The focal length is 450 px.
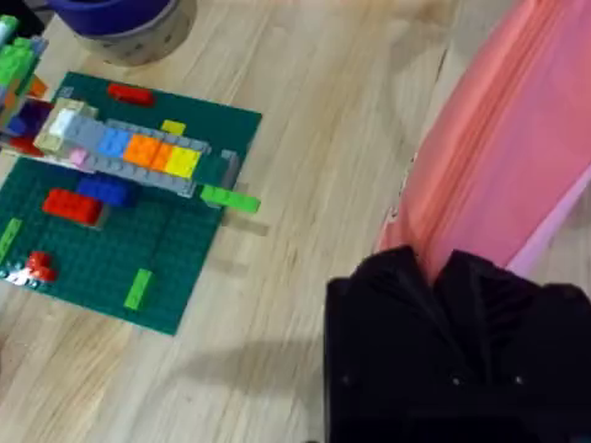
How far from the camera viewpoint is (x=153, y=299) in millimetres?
280

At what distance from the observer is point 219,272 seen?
0.284 m

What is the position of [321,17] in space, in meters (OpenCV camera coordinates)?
(0.021, -0.156, 0.345)

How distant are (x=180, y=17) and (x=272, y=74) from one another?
0.083 meters

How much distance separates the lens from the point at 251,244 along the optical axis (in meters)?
0.288

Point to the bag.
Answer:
(543, 123)

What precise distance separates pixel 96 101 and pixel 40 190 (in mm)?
76

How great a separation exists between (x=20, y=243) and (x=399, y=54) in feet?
0.954

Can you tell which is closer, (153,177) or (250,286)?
(153,177)

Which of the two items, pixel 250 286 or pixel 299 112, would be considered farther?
pixel 299 112

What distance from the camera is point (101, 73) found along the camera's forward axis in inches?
13.87

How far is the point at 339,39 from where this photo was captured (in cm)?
33.6

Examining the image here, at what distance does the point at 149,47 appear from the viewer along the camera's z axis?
1.112ft

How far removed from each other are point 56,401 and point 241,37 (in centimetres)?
27.8

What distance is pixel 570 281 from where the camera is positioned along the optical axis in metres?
0.254

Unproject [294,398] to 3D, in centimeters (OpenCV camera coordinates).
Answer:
(0.0, 10.0, 25.2)

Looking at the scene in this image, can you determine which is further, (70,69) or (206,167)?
(70,69)

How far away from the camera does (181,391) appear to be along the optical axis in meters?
0.262
